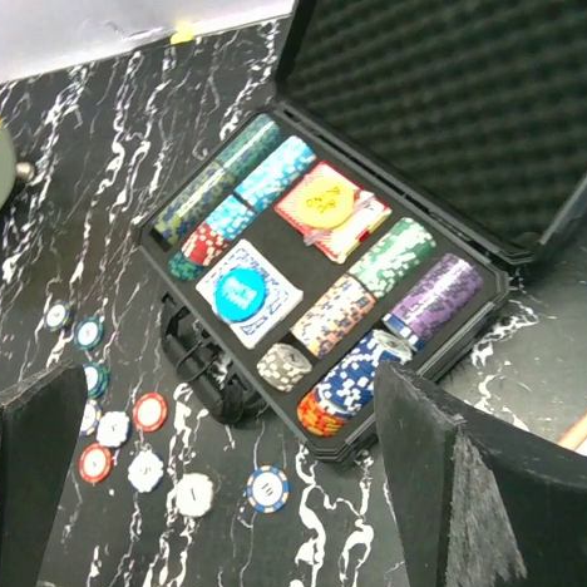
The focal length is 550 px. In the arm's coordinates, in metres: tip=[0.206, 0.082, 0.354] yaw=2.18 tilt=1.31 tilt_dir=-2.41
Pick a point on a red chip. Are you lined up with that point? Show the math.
Red chip: at (152, 408)
Going straight down, the gripper lands at: (419, 483)
Error right in the picture ≈ -0.258 m
Error up in the picture ≈ 0.088 m
Picture right, in the arm's axes = (cos(yaw), sin(yaw)) = (cos(2.18), sin(2.18)) = (-0.572, 0.820)
Picture up, in the arm's axes = (-sin(yaw), cos(yaw)) = (-0.820, -0.572)
Move = error right × picture right + error up × picture up = -0.258 × (-0.572, 0.820) + 0.088 × (-0.820, -0.572) = (0.075, -0.262) m
Target = tip + move = (0.206, 0.082) + (0.075, -0.262) = (0.281, -0.180) m
Length of the move = √(0.075² + (-0.262)²) = 0.273 m
Lined up (within 0.02 m)? 0.273 ≥ 0.02, so no
